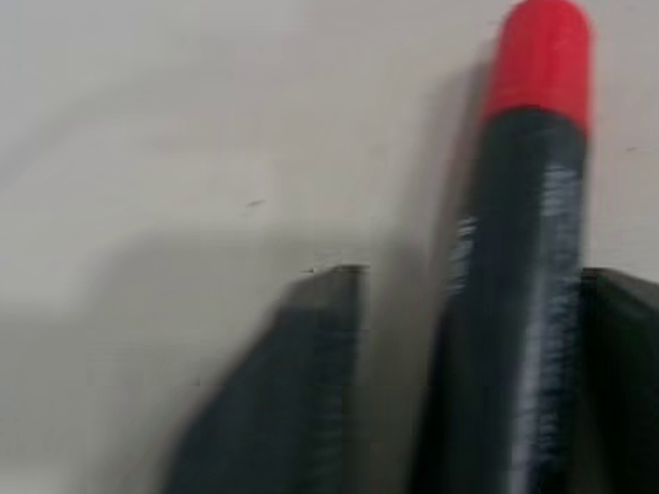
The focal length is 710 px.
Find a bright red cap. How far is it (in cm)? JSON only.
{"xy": [542, 45], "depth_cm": 11.6}
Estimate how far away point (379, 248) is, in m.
0.11
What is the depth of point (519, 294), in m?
0.09
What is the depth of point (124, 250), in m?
0.11
